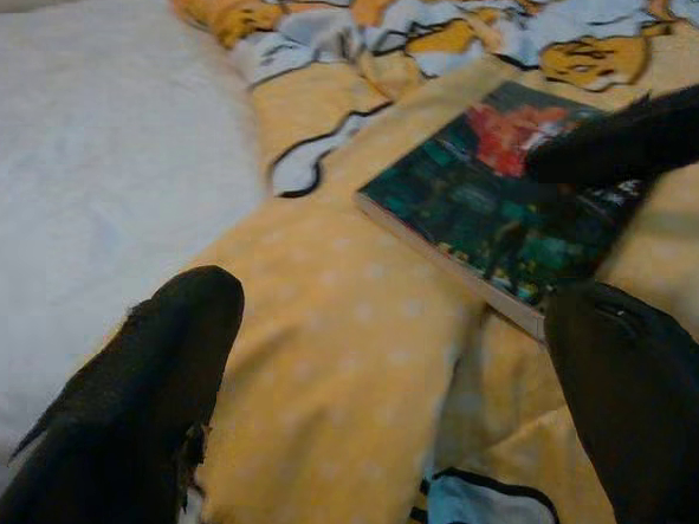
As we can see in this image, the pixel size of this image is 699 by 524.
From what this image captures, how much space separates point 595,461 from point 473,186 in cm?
24.5

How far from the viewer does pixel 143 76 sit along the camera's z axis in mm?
671

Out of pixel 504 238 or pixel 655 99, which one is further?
pixel 504 238

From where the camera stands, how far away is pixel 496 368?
10.32 inches

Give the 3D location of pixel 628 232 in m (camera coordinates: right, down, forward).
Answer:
(0.170, -0.018, 0.293)

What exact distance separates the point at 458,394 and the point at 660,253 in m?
0.148

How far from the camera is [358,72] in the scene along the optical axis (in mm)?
445

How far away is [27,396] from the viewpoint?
12.58 inches

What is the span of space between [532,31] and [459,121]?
0.270 meters

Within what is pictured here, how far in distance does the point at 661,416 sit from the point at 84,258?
404 millimetres

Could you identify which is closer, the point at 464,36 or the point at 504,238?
the point at 504,238

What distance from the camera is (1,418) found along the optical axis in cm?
32.1

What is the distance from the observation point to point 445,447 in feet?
0.875

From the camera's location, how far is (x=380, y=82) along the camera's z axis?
424 mm

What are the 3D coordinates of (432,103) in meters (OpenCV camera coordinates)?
(0.063, -0.121, 0.367)

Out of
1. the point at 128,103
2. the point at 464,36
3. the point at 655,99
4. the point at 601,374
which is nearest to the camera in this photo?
the point at 601,374

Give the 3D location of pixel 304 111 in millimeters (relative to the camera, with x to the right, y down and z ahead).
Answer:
(-39, -128, 413)

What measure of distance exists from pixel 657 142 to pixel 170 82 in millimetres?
595

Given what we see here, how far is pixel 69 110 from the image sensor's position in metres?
0.619

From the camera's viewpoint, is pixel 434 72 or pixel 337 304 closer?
pixel 337 304

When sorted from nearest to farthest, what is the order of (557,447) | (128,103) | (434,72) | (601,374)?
(601,374) → (557,447) → (434,72) → (128,103)

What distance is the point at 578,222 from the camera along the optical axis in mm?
291

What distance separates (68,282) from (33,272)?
4.0 cm
